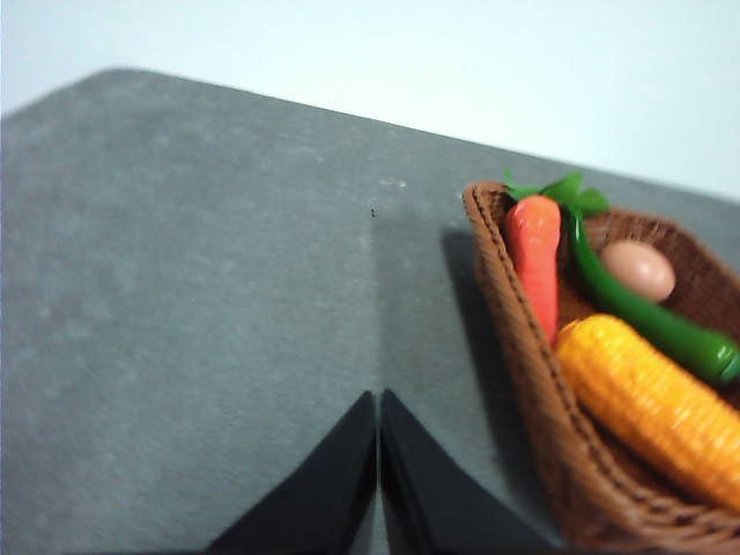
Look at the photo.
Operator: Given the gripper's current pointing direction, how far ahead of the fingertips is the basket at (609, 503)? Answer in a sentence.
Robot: The remaining forward travel before the fingers are even with the basket at (609, 503) is 4.6 centimeters.
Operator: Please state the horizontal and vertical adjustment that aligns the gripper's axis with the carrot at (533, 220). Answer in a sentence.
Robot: To center the carrot at (533, 220) on the tool axis, the gripper moves 11.4 centimeters right and 2.6 centimeters down.
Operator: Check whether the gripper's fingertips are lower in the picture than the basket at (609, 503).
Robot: No.
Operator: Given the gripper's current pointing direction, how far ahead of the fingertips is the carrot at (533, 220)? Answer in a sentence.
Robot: The remaining forward travel before the fingers are even with the carrot at (533, 220) is 27.7 centimeters.
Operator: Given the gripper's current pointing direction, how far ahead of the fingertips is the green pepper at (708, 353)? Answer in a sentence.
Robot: The remaining forward travel before the fingers are even with the green pepper at (708, 353) is 18.9 centimeters.
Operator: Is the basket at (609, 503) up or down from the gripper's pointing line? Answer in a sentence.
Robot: In the tool frame, pointing straight at the basket at (609, 503) requires the gripper to move down.
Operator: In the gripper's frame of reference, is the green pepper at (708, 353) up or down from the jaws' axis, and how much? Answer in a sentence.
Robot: In gripper coordinates, the vertical correction needed to align with the green pepper at (708, 353) is 8.9 centimeters down.
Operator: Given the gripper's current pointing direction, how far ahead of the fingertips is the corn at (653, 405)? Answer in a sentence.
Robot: The remaining forward travel before the fingers are even with the corn at (653, 405) is 12.1 centimeters.
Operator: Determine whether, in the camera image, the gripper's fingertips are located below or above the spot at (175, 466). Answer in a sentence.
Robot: The gripper's fingertips appear above the spot at (175, 466) in the camera image.
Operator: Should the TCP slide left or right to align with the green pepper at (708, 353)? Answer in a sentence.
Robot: Measured against the claw, the green pepper at (708, 353) lies right.
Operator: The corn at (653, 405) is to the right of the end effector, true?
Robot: Yes
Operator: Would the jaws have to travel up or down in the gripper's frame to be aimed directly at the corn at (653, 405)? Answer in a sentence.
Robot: To aim directly at the corn at (653, 405), the end effector must shift, in its own frame, down.
